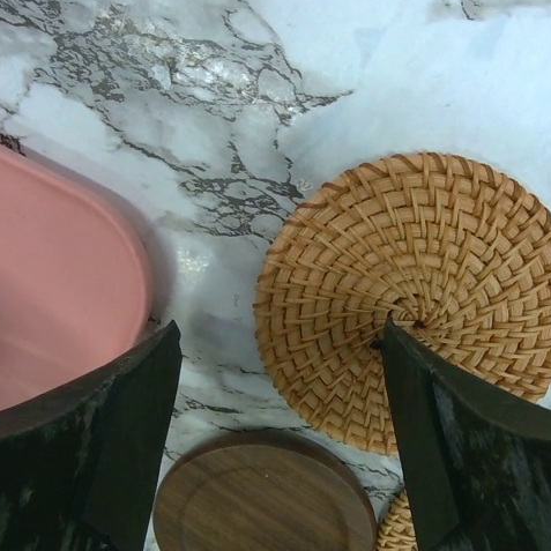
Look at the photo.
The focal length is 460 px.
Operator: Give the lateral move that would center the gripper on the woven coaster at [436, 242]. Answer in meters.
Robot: Seen from the wrist camera, the woven coaster at [436, 242] is offset from the fingertips by 0.049 meters to the right.
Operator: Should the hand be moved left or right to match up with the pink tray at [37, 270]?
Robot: For alignment with the pink tray at [37, 270], the direction of travel is left.
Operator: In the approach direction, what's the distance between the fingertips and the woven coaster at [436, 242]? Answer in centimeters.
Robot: The fingertips would draw level with the woven coaster at [436, 242] after a forward move of 1.9 centimeters.
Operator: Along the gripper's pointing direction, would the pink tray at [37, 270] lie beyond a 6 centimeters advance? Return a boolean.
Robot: False
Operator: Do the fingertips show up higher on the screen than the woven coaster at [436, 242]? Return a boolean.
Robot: False.
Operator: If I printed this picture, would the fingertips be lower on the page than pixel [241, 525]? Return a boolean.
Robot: False.
